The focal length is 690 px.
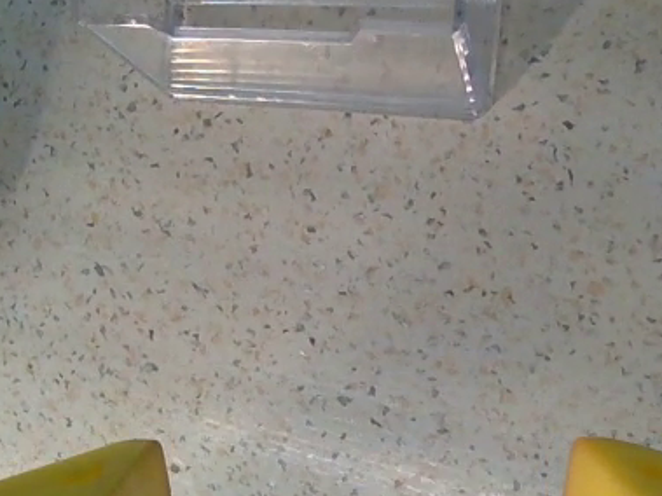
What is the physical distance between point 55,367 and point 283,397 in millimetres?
92

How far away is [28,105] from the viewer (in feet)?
0.798

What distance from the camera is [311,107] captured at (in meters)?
0.206

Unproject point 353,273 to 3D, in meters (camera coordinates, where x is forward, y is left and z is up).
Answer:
(0.209, -0.007, -0.008)

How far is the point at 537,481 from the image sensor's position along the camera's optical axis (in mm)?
199

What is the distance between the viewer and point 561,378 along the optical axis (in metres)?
0.192

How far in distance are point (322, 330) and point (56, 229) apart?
0.105 m

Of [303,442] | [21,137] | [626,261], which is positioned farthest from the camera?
[21,137]

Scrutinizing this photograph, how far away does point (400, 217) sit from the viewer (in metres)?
0.202

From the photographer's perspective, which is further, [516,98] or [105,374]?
[105,374]

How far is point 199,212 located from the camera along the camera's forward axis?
0.225 m

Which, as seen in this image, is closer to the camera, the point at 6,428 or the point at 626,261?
the point at 626,261

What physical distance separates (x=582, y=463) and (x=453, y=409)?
4.73 inches

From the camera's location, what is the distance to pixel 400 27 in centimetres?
19.3

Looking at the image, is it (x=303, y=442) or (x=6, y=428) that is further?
(x=6, y=428)

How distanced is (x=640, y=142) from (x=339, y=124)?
84 millimetres

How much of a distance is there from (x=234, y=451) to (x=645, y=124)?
164 millimetres

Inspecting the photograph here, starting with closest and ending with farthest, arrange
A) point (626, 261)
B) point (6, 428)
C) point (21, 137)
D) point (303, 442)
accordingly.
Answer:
1. point (626, 261)
2. point (303, 442)
3. point (21, 137)
4. point (6, 428)

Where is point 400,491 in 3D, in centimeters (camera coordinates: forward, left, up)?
(21.5, -2.2, -7.6)

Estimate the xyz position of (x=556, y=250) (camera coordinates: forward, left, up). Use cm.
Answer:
(18.7, -6.2, -0.1)

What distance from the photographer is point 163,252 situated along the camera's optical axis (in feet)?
0.762

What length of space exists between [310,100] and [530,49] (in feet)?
0.215

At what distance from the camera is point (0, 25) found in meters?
0.242
